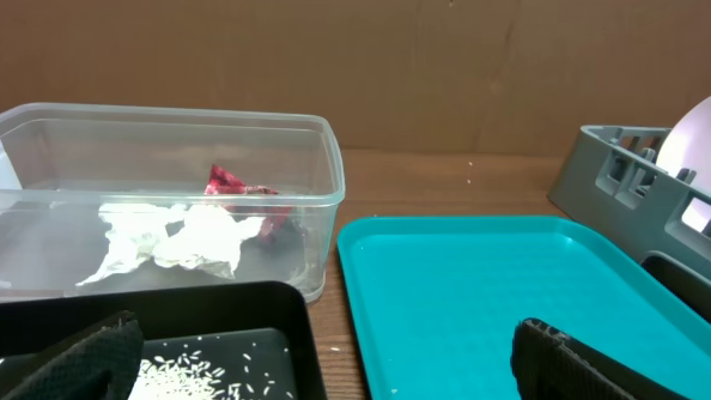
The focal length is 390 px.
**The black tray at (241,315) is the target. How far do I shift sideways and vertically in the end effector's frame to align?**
Left: 2.6 inches, then down: 5.3 inches.

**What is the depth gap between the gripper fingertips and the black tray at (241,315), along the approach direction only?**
Approx. 5.9 inches.

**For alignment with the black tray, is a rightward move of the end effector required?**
Nope.

